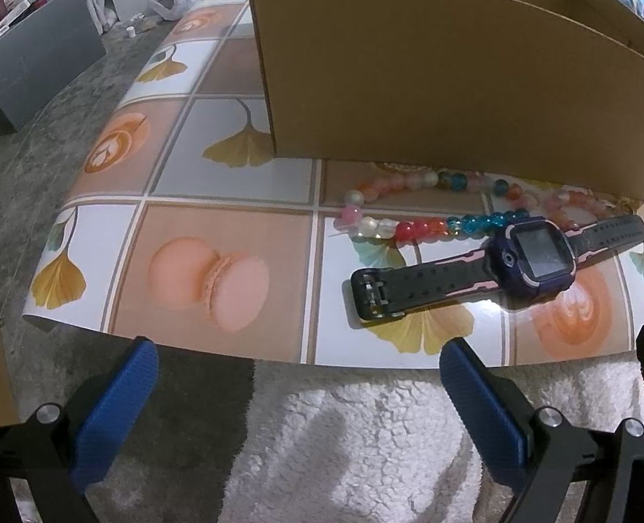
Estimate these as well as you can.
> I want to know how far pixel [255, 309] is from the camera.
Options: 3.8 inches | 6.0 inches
6.0 inches
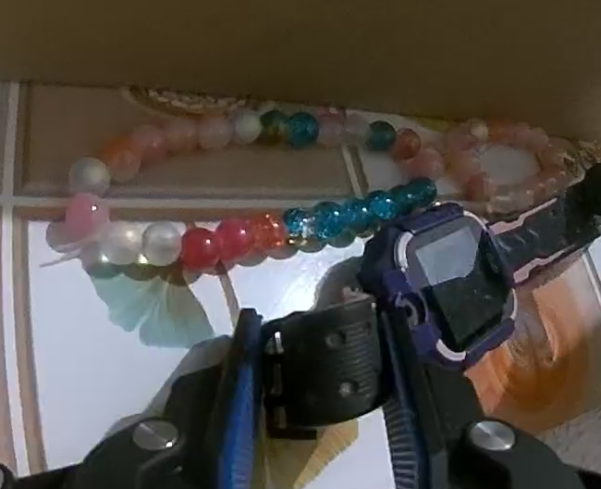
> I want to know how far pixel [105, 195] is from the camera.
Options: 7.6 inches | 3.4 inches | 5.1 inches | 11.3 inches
5.1 inches
